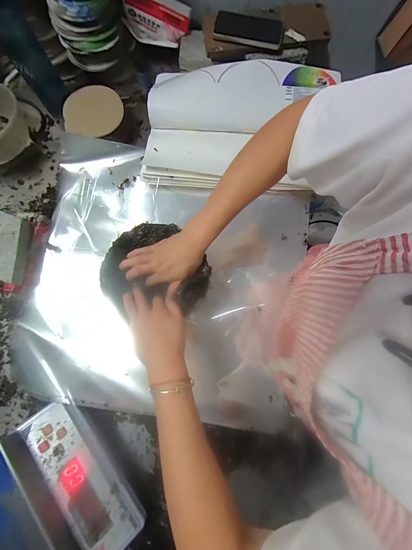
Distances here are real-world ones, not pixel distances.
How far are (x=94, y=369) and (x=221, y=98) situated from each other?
2.338 ft

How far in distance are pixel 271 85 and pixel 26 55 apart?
56.6cm

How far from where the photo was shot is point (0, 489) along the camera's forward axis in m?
0.349

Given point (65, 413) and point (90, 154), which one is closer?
point (65, 413)

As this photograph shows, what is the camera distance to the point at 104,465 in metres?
0.405

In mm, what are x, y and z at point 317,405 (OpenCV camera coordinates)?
(117, 137, 229)

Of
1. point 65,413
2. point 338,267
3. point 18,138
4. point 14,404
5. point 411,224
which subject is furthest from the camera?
point 18,138

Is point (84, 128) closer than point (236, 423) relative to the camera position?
No

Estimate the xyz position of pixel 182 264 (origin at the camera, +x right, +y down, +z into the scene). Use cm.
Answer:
(-4.0, -1.9, 37.1)

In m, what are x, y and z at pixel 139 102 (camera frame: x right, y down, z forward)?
(-0.189, -0.486, 0.612)

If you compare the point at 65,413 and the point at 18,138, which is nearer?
the point at 65,413

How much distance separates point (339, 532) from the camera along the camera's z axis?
185 millimetres

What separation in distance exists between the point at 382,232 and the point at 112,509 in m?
0.591

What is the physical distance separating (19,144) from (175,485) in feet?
2.448

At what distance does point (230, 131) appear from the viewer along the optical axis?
0.578 metres

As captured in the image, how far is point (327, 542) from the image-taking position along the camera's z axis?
18.2 centimetres

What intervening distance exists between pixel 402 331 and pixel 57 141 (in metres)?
0.793

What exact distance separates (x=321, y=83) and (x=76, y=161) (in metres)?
0.651

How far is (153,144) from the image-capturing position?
0.545m

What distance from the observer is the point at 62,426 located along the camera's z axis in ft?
1.337

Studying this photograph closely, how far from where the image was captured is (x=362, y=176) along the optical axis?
21.6 cm

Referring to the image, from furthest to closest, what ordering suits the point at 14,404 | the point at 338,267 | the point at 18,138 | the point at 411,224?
the point at 18,138 → the point at 14,404 → the point at 338,267 → the point at 411,224

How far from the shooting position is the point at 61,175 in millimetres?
566
